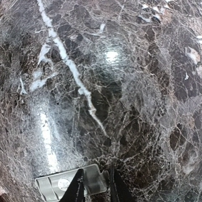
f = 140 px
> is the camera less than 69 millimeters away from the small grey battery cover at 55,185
nope
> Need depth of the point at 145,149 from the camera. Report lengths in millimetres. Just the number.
97
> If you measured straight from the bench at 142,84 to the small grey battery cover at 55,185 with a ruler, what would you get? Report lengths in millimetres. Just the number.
104
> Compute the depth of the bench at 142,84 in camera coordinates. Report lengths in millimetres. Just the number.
103
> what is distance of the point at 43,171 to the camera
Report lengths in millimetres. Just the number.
101
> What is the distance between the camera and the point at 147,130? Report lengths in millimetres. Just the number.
99
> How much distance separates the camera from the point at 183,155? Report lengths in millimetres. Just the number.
93
